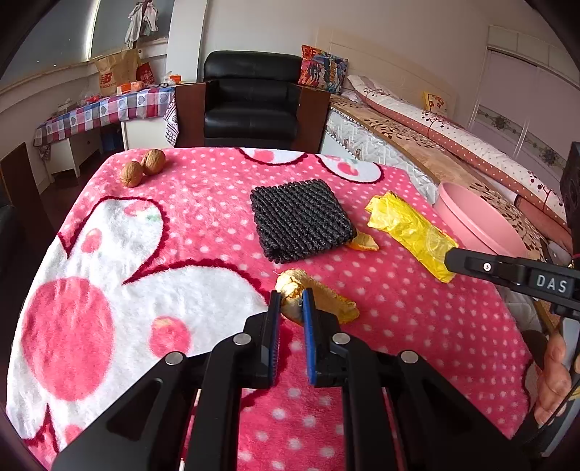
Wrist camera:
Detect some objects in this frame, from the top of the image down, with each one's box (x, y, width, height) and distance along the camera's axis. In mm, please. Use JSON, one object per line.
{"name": "bed", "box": [316, 28, 255, 232], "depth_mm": 920}
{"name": "colorful pillow", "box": [298, 45, 50, 48], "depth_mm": 1314}
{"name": "black leather armchair", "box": [176, 51, 154, 102], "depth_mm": 1359}
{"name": "colorful pillow", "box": [423, 92, 25, 25], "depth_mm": 1604}
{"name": "walnut", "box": [141, 149, 25, 26], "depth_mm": 240}
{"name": "walnut", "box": [120, 161, 23, 27], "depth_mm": 214}
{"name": "black woven pad", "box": [250, 179, 106, 84], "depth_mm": 195}
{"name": "yellow plastic bag", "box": [366, 192, 93, 91], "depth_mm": 159}

